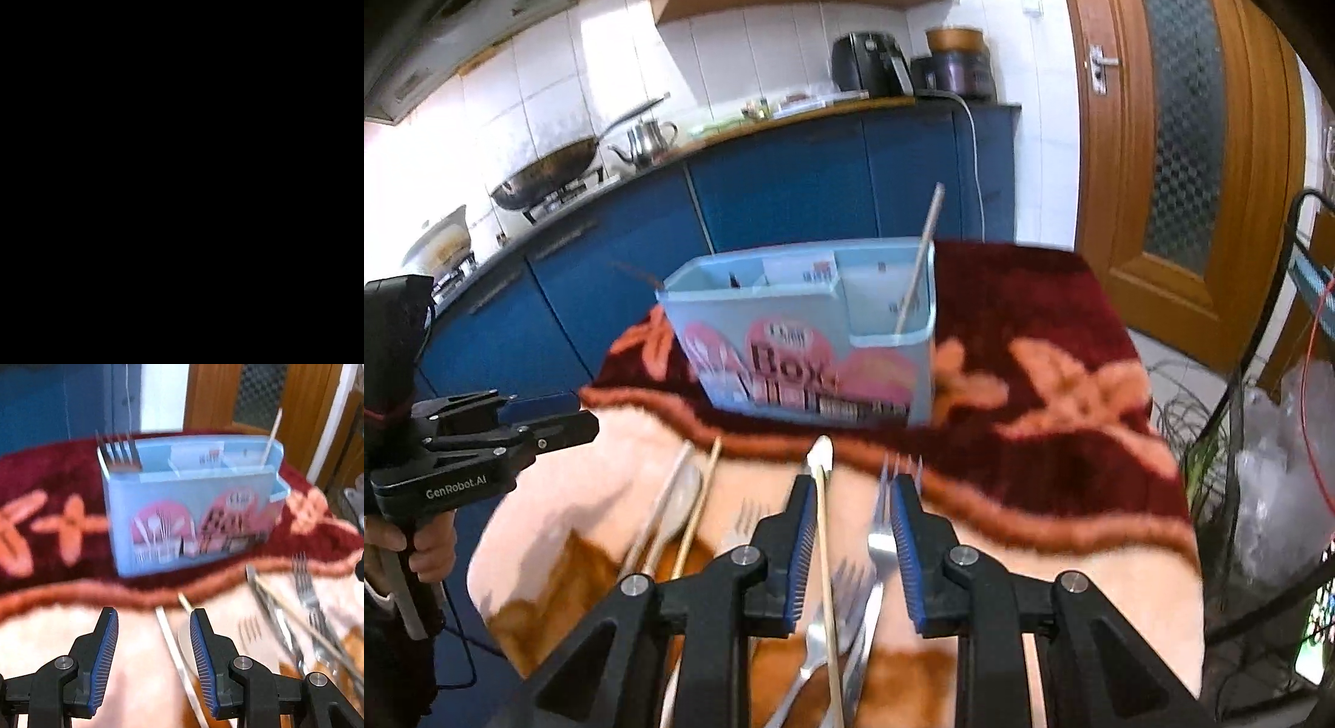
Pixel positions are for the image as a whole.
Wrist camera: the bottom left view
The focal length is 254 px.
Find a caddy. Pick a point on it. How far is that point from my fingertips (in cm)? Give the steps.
Where the fingertips would meet: pixel (155, 615), depth: about 13.1 cm
Caddy: pixel (191, 511), depth: about 20.4 cm
Forward = object depth - fingertip depth = 20.4 - 13.1 = 7.3 cm
Right of the fingertips: about 2.9 cm
Down from the fingertips: about -6.6 cm
Distance = sqrt(forward^2 + right^2 + down^2) = sqrt(7.3^2 + 2.9^2 + (-6.6)^2) = 10.3 cm
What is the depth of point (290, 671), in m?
0.181
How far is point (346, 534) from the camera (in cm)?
30.6
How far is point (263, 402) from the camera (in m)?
1.173
